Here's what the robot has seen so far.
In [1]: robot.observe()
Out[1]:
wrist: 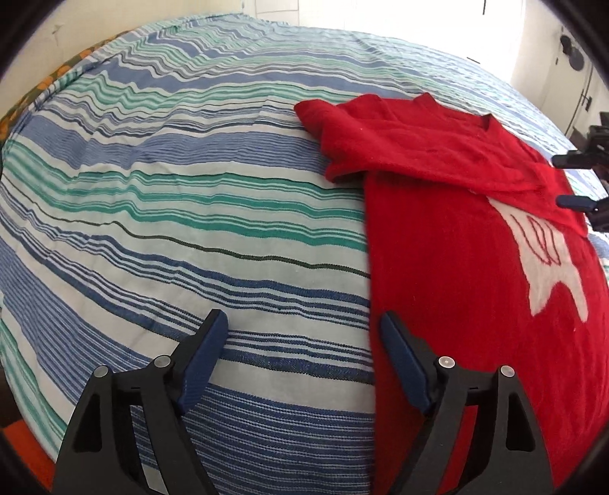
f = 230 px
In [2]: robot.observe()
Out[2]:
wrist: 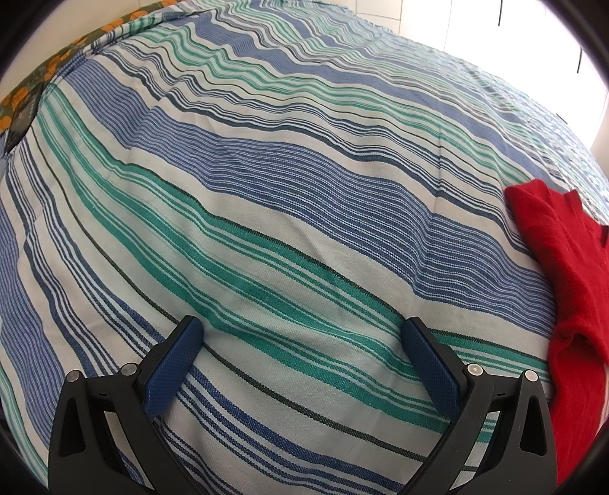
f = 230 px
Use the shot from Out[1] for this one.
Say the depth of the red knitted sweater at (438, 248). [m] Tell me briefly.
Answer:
Along the camera's viewing axis, the red knitted sweater at (438, 248) is 0.126 metres out.
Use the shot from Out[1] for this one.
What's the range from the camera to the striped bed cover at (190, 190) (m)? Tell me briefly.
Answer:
The distance from the camera to the striped bed cover at (190, 190) is 0.165 metres.
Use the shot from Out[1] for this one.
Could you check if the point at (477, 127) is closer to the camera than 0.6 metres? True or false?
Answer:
True
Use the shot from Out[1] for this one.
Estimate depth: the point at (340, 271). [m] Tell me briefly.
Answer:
The distance between the lens and the point at (340, 271) is 0.127 metres.
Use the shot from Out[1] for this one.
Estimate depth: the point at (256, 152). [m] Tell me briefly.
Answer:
The camera sees the point at (256, 152) at a depth of 0.189 metres.
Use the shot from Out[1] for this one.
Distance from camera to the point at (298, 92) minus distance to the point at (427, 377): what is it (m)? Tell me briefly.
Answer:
The depth of the point at (298, 92) exceeds that of the point at (427, 377) by 0.201 metres.
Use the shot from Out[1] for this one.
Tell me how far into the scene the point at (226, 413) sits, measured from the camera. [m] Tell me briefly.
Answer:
In camera coordinates, the point at (226, 413) has a depth of 0.083 metres.
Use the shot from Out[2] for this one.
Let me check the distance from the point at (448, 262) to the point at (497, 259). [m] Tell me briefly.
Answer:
A string stretched from the point at (448, 262) to the point at (497, 259) would measure 0.041 metres.
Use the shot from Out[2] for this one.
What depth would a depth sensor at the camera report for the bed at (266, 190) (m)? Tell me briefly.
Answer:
The bed at (266, 190) is at a depth of 0.128 metres.
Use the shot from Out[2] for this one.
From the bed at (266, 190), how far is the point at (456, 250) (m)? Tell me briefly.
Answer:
Taking depth into account, the bed at (266, 190) and the point at (456, 250) are 0.112 metres apart.
